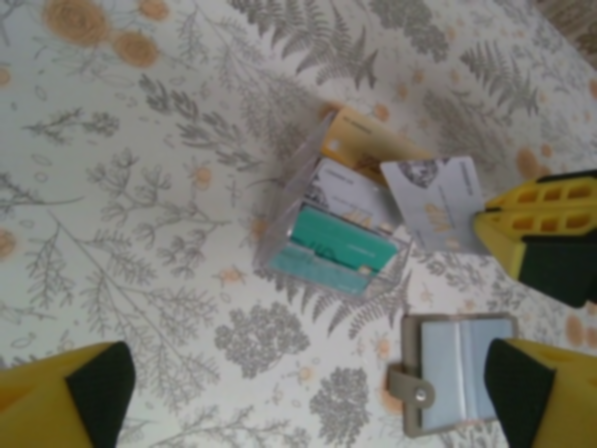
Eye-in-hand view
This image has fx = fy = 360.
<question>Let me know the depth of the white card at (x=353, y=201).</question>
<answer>~27.6 centimeters.</answer>
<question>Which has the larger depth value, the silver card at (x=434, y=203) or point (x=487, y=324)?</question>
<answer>Point (x=487, y=324).</answer>
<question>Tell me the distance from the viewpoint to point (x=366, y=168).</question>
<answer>~28.3 centimeters.</answer>
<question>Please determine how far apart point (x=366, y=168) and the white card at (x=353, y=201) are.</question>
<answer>~2.9 centimeters.</answer>
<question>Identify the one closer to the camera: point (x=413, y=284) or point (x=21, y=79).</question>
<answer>Point (x=21, y=79).</answer>
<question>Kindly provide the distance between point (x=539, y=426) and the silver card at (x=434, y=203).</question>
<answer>~16.4 centimeters.</answer>
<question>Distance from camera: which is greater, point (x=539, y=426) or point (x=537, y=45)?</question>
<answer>Point (x=537, y=45).</answer>
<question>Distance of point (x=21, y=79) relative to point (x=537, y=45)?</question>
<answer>~63.2 centimeters.</answer>
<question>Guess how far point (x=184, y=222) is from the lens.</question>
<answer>~26.3 centimeters.</answer>
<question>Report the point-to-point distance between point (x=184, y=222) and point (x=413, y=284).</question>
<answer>~22.0 centimeters.</answer>
